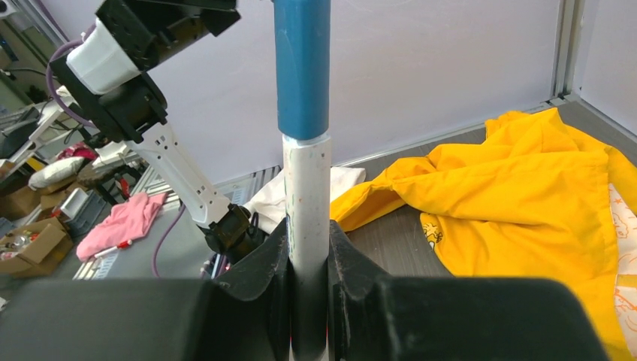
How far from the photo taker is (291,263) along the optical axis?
0.335ft

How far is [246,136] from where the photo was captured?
0.867 metres

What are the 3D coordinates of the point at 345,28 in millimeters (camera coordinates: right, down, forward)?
(67, -333, 693)

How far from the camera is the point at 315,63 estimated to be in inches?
2.90

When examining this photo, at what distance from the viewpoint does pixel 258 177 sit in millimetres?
924

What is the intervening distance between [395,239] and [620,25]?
21.82 inches

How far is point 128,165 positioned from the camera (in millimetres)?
1381

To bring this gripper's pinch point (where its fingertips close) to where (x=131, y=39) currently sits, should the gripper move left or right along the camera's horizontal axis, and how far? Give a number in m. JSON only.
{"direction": "left", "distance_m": 0.154}

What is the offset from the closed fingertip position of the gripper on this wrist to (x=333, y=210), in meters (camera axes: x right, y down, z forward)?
(0.038, 0.030, 0.458)

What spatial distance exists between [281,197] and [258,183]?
5.98 inches

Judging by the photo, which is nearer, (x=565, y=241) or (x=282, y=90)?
(x=282, y=90)

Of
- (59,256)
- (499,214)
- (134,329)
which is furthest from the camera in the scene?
(59,256)

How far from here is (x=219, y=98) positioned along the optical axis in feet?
2.618

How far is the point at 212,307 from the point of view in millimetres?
38

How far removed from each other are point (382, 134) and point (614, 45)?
0.476m

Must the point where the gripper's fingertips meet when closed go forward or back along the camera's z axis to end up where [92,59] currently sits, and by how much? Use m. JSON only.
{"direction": "forward", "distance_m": 0.210}

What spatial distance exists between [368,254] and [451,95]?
0.461 meters

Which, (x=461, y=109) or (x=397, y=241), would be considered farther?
(x=461, y=109)

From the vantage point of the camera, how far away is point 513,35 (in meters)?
0.700

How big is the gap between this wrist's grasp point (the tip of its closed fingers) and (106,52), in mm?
327

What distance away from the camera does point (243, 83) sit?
0.771m

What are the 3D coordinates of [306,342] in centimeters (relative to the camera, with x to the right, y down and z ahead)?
(-0.3, 5.2, 10.8)

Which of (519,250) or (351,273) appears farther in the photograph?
(519,250)

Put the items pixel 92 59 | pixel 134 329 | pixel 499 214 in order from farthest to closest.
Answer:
1. pixel 499 214
2. pixel 92 59
3. pixel 134 329

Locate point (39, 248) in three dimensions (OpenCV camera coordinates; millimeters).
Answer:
(-2131, 496, 2488)

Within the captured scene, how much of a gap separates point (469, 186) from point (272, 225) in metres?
0.407

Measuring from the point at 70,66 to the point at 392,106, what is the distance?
2.124 ft
